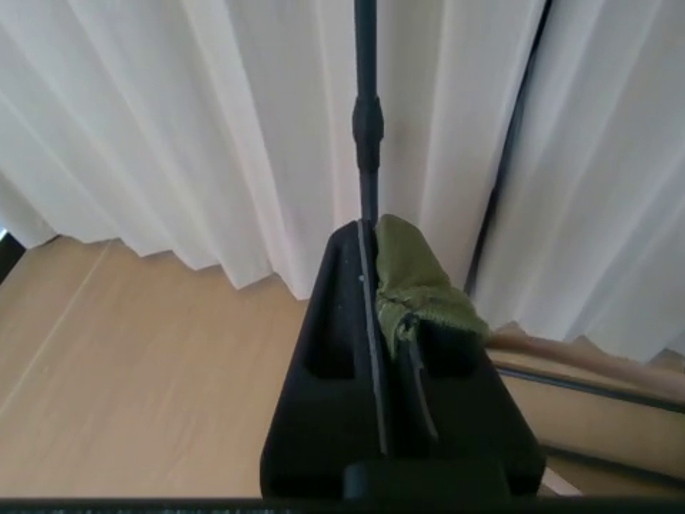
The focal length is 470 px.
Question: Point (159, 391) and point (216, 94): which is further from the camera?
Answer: That's point (159, 391).

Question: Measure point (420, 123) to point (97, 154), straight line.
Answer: Roughly 72.9cm.

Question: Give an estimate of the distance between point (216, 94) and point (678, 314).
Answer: Close to 96.2cm.

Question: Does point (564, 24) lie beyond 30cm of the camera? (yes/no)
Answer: yes

